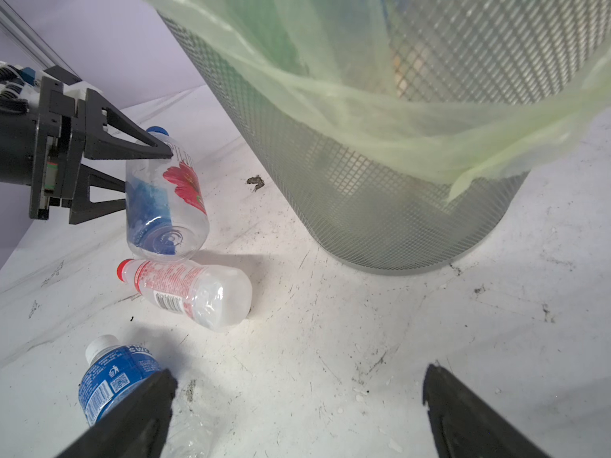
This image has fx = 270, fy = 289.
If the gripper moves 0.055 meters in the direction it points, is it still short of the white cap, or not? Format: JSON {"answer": true}
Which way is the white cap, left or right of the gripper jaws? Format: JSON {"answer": "left"}
